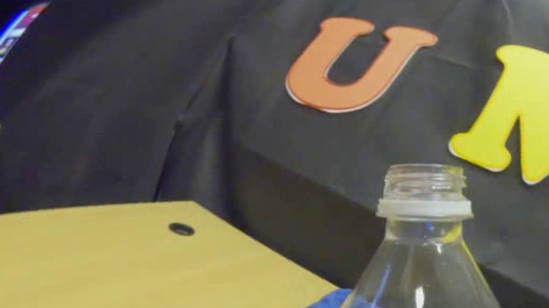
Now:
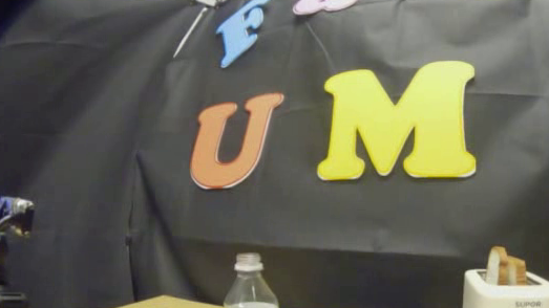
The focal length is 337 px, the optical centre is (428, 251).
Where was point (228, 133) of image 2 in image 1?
[351, 52]
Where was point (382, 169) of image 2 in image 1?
[529, 176]
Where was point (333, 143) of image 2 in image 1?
[483, 118]
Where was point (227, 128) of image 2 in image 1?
[352, 46]
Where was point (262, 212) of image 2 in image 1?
[359, 157]
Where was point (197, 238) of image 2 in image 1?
[262, 153]
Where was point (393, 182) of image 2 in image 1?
[534, 196]
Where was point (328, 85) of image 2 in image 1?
[501, 52]
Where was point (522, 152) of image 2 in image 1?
out of view
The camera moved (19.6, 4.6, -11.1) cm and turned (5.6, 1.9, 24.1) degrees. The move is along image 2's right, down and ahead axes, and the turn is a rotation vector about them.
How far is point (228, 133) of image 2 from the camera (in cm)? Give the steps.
Same point in image 1: (351, 52)
Lens distortion: too large to triangulate
Depth by eye ≈ 81.1 cm
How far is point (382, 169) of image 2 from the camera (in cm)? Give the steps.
Same point in image 1: (529, 176)
Lens distortion: too large to triangulate
Depth by eye ≈ 70.6 cm
